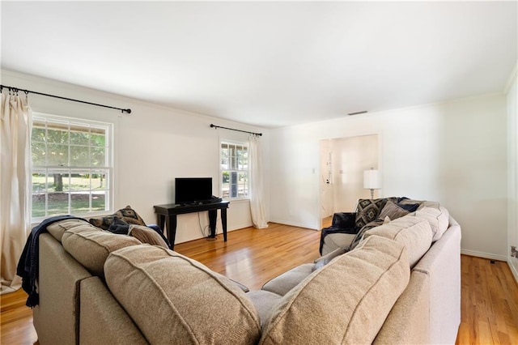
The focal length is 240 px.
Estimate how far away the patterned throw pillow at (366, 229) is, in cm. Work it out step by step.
Edge pixels: (348, 249), (383, 219)
True size ≈ 37.2 cm
Size in the image = √((383 − 348)² + (249 − 219)²) = 46 px
Depth = focal length × true size / size in the image = 240 × 37.2 / 46 = 194.1 cm
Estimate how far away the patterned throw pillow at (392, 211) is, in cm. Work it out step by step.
Edge pixels: (387, 201), (408, 213)
True size ≈ 25.6 cm
Size in the image = √((408 − 387)² + (213 − 201)²) = 24 px
Depth = focal length × true size / size in the image = 240 × 25.6 / 24 = 256.0 cm
